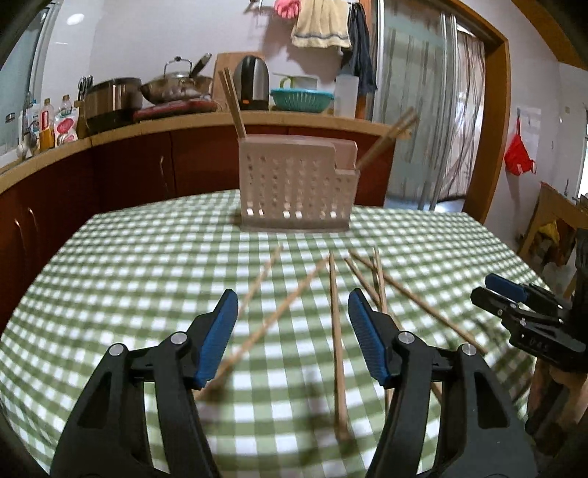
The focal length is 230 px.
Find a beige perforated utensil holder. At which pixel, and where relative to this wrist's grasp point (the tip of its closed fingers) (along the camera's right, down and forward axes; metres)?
(296, 186), offset (0.004, -0.109, 0.194)

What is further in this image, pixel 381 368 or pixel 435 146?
pixel 435 146

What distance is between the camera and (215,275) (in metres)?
0.265

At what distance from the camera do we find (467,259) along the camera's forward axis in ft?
1.074

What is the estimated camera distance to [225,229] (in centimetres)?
36.3

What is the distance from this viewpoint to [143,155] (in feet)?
1.941

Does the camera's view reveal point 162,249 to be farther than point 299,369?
Yes

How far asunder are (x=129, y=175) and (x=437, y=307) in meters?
0.893

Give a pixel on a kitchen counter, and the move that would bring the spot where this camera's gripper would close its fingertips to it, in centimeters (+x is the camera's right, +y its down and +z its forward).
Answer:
[184, 121], offset (-32.4, -37.7, 42.2)

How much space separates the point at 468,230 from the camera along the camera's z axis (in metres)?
0.441

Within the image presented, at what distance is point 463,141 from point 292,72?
1.624m

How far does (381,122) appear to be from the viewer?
1.367 m

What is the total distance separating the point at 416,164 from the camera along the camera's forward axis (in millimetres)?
1529

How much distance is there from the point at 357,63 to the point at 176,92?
2.855 ft

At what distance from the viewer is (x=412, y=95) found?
126.1 centimetres

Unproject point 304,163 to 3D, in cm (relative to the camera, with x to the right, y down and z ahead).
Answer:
(1.5, -10.4, 30.7)

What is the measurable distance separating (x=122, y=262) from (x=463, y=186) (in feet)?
8.104

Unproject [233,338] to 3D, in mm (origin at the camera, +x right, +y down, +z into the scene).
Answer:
(-56, 94, 191)

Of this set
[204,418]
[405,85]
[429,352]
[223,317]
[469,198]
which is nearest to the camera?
[429,352]
